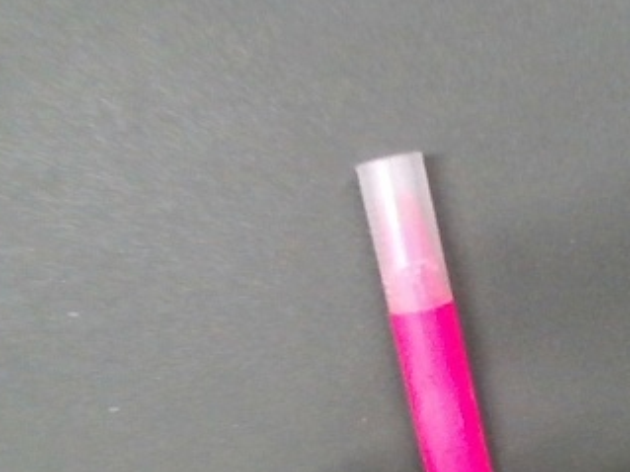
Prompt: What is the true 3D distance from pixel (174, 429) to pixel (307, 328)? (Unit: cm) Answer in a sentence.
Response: The 3D distance between pixel (174, 429) and pixel (307, 328) comes to 4.4 cm.

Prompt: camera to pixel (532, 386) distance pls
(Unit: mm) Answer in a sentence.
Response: The distance between the lens and pixel (532, 386) is 183 mm.

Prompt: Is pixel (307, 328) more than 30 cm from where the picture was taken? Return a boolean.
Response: False

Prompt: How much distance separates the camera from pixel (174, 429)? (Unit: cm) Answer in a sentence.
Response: Measured from the camera, pixel (174, 429) is 20.1 cm away.

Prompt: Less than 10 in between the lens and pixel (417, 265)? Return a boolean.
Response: True

